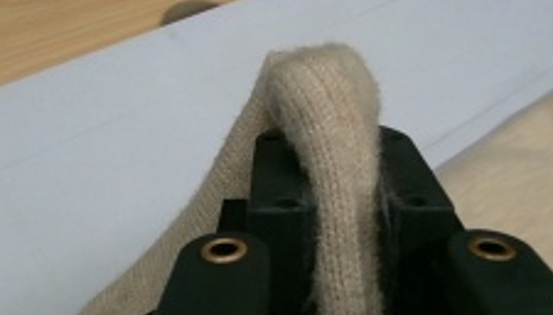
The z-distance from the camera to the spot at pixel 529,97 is 318 millimetres.
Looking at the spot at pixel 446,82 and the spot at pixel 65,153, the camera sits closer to the spot at pixel 65,153.
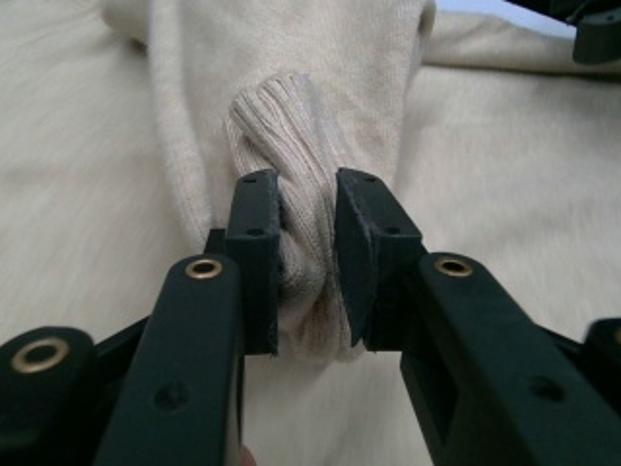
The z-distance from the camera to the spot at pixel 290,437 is 125 millimetres.
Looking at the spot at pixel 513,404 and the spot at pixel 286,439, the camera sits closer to the spot at pixel 513,404.
